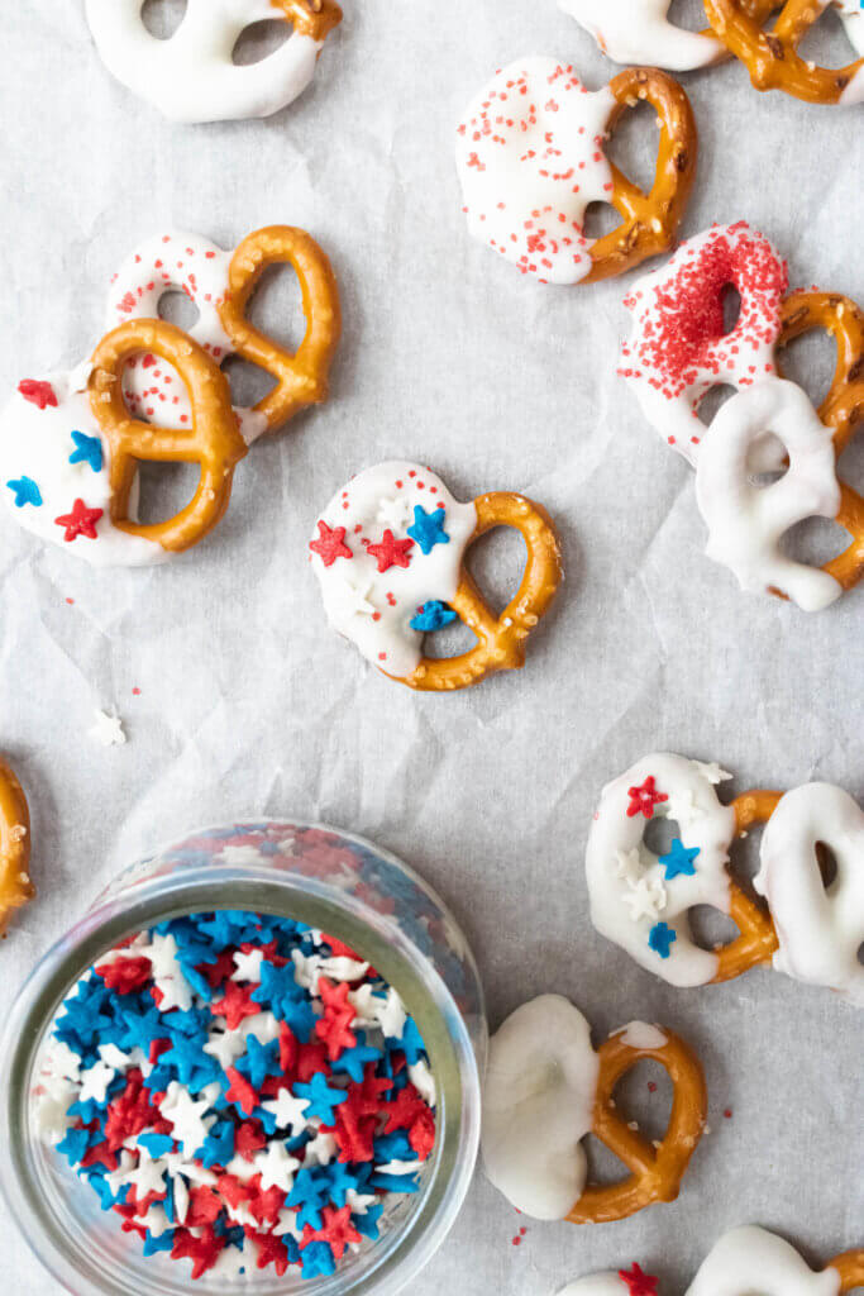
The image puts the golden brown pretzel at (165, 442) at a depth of 0.339 m.
